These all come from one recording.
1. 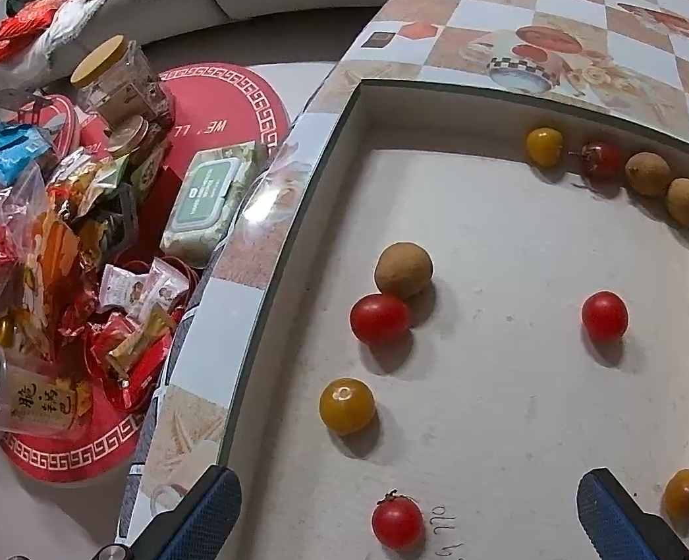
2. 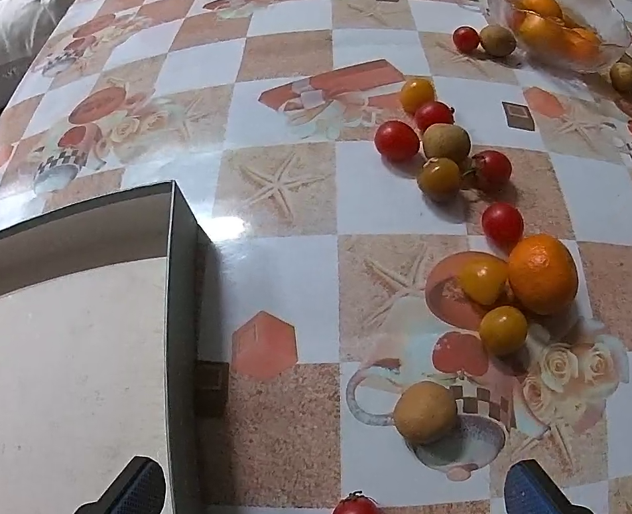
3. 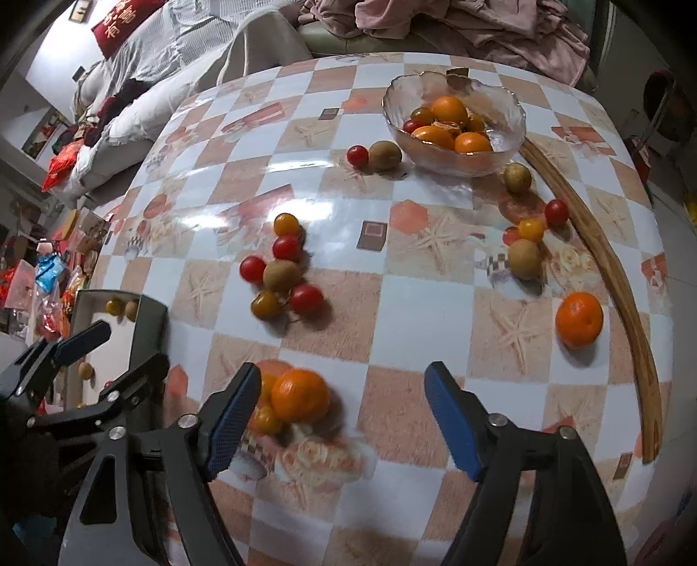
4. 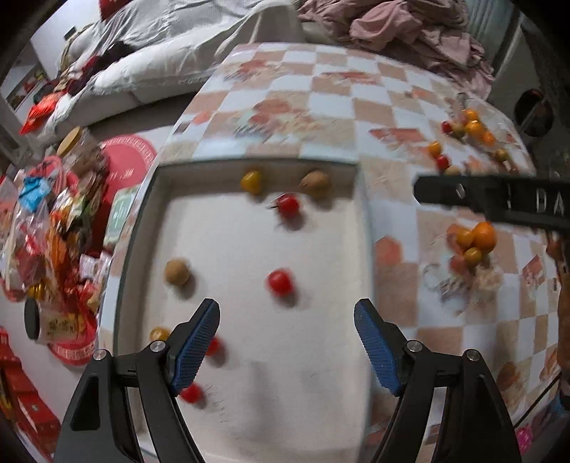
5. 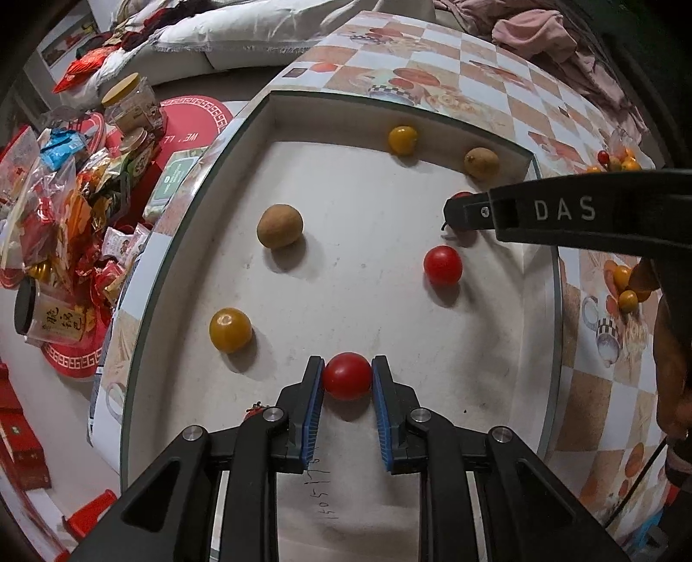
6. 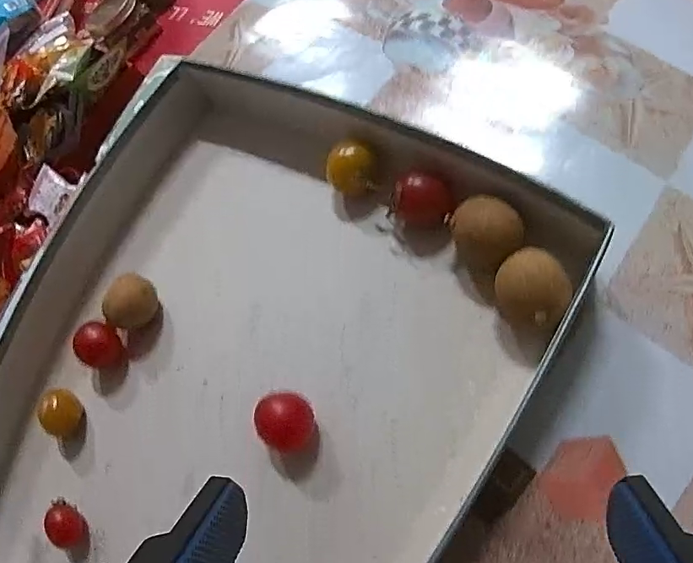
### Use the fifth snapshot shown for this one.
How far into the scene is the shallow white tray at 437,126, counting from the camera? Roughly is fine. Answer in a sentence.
The shallow white tray at 437,126 is at a depth of 16 centimetres.

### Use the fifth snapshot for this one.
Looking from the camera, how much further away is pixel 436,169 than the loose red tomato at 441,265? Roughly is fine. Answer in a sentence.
How much farther pixel 436,169 is than the loose red tomato at 441,265 from the camera: 4 centimetres.

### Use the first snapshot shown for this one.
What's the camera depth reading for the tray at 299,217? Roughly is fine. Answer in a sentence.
Relative to the camera, the tray at 299,217 sits at a depth of 18 centimetres.

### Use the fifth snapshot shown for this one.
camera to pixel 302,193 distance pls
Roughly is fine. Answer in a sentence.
The distance between the lens and pixel 302,193 is 16 centimetres.

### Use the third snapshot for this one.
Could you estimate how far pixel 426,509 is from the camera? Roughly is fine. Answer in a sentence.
The camera is separated from pixel 426,509 by 13 centimetres.

